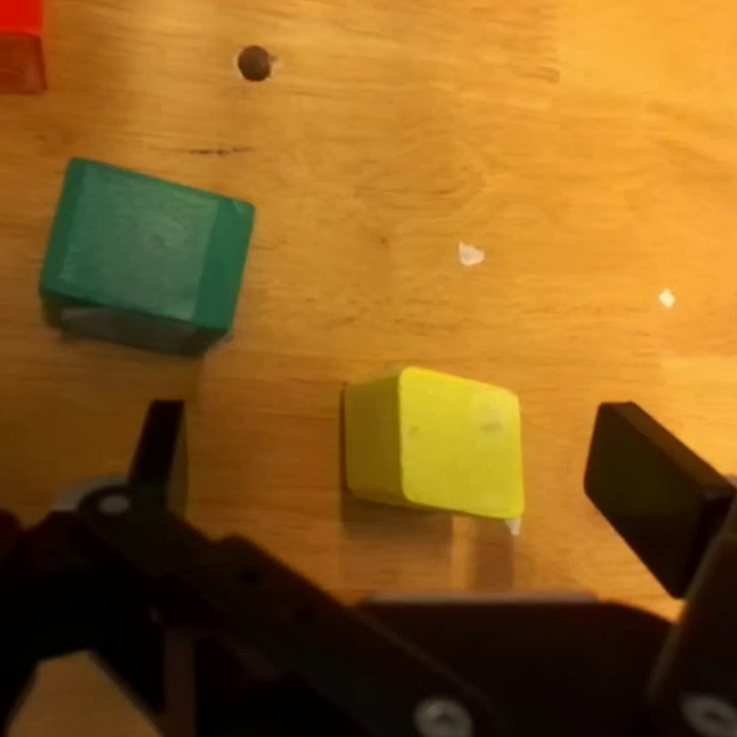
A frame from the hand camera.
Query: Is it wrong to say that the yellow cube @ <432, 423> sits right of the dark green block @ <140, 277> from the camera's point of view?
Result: no
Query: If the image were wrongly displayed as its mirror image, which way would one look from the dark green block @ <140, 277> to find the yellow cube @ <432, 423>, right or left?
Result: left
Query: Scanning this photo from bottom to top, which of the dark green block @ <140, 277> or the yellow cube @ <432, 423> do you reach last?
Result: the dark green block
